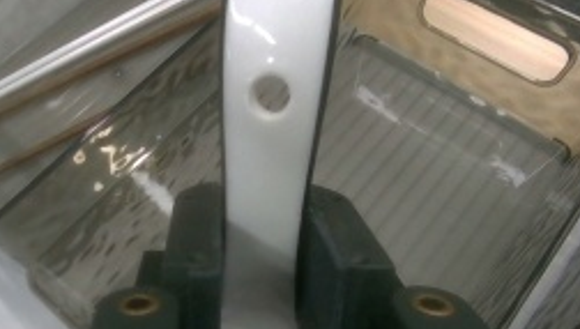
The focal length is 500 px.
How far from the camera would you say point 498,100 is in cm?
32.8

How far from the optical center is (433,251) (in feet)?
0.927

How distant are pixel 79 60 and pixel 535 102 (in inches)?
11.31

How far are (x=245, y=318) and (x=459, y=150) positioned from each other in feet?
0.840

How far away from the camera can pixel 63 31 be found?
1.147ft

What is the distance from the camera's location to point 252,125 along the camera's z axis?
79mm

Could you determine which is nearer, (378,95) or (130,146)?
(130,146)

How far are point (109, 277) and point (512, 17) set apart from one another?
25.3 centimetres

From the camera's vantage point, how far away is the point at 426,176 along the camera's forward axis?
30.6 centimetres

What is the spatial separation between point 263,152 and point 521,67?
266 mm

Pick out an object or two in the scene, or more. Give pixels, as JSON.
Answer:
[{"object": "white spoon", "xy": [268, 86]}]

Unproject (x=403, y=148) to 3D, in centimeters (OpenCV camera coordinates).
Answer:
(6.7, -0.9, 31.5)

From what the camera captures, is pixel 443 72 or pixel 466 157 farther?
pixel 443 72

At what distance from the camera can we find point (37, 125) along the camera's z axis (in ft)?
1.010

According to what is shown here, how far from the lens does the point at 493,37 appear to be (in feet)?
0.993

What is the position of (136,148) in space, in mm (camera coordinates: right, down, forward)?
(-78, -8, 249)

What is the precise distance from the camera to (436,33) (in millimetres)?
323
